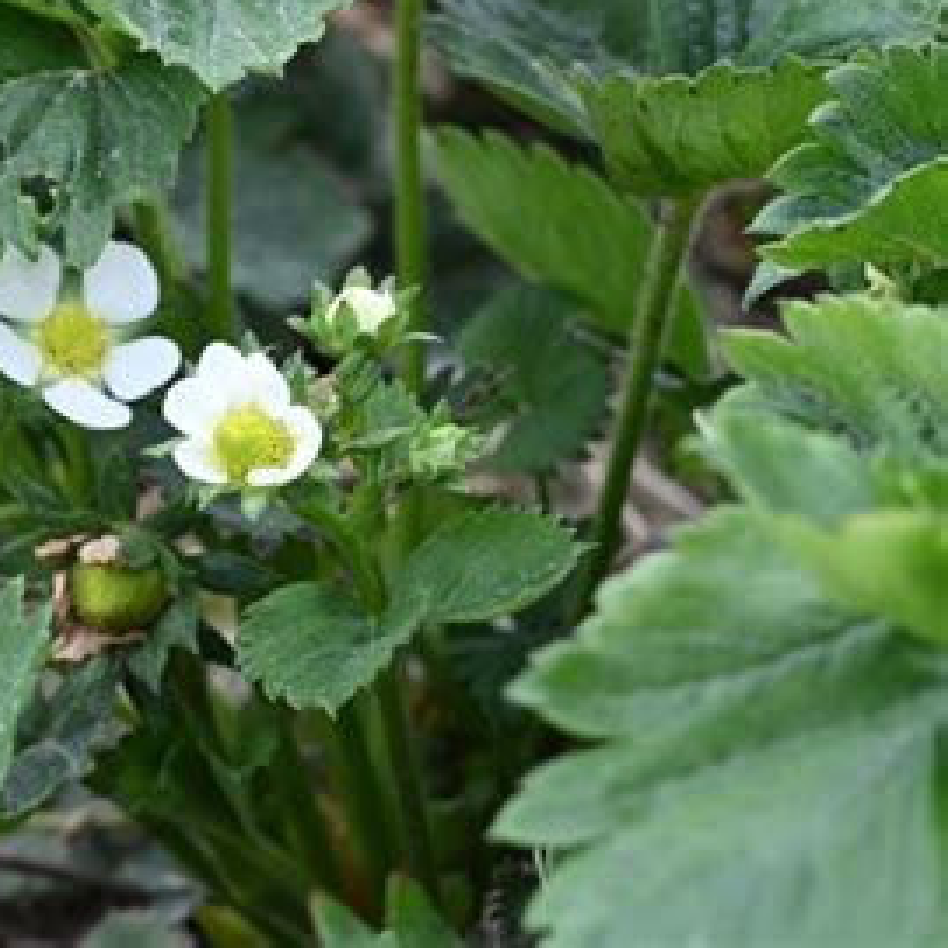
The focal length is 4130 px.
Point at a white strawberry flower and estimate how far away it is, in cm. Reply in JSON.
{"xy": [75, 330], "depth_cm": 49.8}
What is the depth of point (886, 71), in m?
0.47
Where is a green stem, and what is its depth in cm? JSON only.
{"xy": [411, 148], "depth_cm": 56.6}
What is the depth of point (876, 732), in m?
0.39
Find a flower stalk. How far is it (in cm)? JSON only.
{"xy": [638, 383], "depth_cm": 53.5}
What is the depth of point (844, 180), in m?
0.47
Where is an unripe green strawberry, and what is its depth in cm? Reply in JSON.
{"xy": [117, 596], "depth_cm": 48.1}
